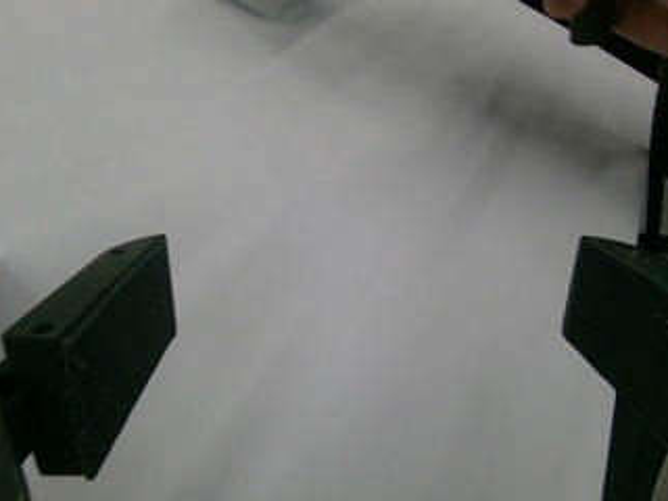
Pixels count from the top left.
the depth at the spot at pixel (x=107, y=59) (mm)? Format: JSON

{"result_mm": 254}

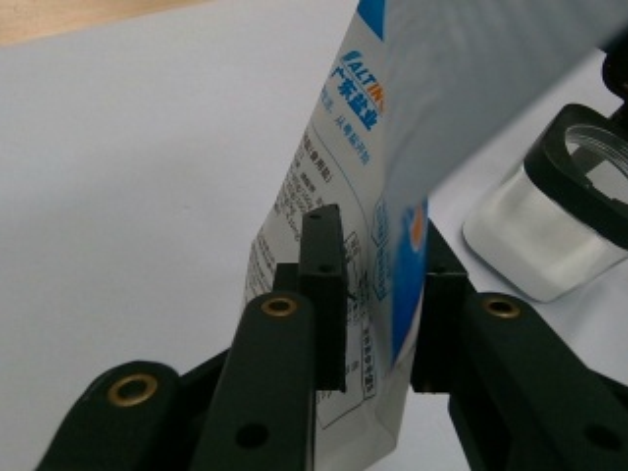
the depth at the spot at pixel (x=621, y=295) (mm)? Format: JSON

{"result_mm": 278}

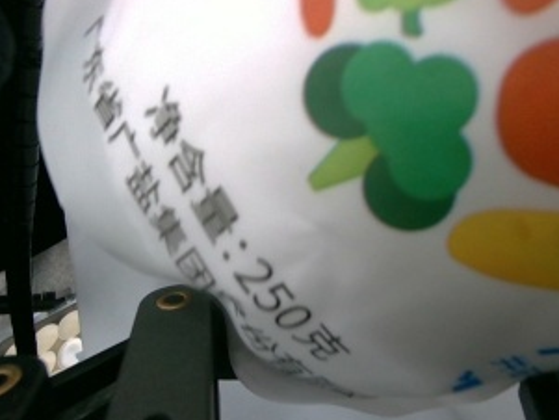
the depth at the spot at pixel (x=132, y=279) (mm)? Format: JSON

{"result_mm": 205}

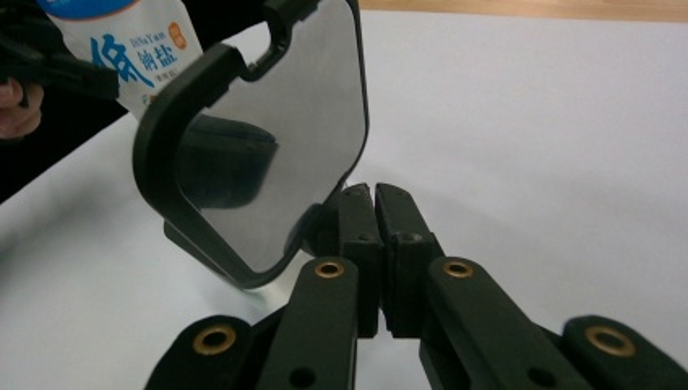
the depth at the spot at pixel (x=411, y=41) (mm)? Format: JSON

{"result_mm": 363}

